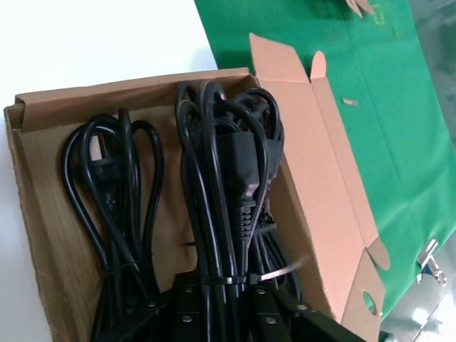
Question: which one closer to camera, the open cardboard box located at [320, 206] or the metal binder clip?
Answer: The open cardboard box is the nearer one.

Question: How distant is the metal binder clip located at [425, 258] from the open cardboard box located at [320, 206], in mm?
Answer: 336 millimeters or so.

